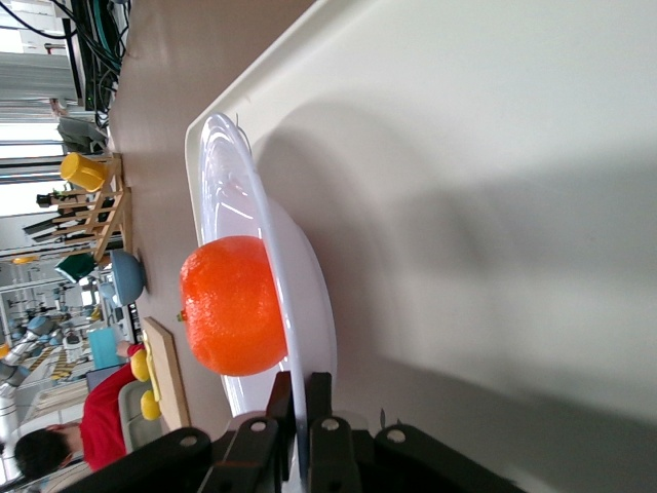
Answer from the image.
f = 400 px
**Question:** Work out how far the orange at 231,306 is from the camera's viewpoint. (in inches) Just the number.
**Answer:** 7.1

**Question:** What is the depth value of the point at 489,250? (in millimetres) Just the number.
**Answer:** 126

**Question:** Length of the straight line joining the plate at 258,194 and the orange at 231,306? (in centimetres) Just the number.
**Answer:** 5.9

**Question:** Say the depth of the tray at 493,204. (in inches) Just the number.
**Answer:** 4.8

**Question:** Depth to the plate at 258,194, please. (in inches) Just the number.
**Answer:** 5.8

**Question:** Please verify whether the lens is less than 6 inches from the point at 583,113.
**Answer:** yes

